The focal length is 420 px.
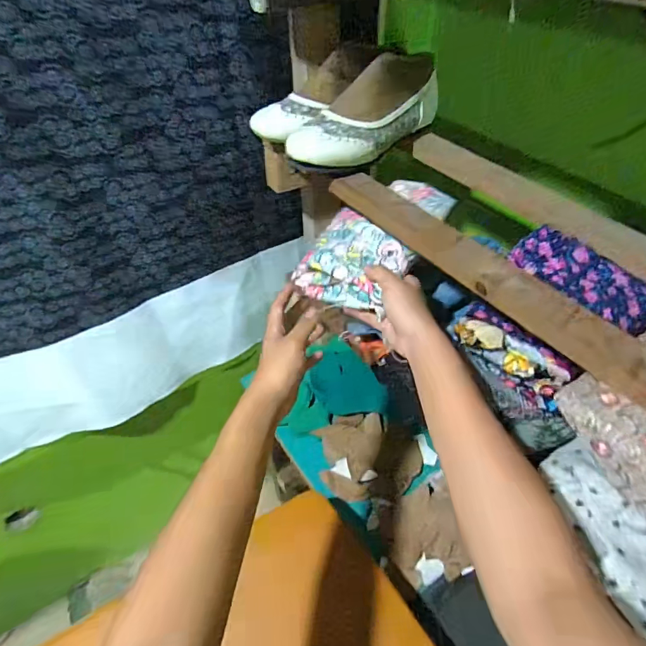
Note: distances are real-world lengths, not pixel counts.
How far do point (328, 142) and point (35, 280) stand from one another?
441mm

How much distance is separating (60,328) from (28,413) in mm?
241

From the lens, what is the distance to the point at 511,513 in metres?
0.301

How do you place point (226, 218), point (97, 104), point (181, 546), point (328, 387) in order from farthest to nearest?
point (328, 387)
point (226, 218)
point (97, 104)
point (181, 546)

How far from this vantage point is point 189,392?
945mm

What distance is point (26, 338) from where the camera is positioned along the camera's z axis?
0.627m

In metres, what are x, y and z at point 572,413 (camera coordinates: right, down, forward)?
(0.185, 0.067, 0.315)

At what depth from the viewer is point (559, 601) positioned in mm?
257

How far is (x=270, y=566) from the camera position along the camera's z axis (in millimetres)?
575

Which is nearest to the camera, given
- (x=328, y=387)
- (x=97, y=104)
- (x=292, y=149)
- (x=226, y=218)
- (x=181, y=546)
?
(x=181, y=546)

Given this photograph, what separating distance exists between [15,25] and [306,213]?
1.405 feet

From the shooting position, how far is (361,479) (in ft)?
2.393

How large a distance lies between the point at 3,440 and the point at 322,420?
1.893ft

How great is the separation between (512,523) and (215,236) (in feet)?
1.982

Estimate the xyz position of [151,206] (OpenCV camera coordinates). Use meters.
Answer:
(-0.252, -0.172, 0.622)

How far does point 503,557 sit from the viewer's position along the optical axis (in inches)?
11.51

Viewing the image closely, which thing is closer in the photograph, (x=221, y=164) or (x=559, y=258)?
(x=559, y=258)

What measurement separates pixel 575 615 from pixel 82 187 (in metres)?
0.647

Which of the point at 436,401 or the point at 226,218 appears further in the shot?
the point at 226,218

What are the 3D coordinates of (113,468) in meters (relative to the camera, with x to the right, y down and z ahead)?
(-0.645, 0.448, 1.306)

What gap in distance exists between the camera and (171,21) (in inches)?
19.83

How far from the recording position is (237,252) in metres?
0.772

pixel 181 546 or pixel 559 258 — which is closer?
pixel 181 546
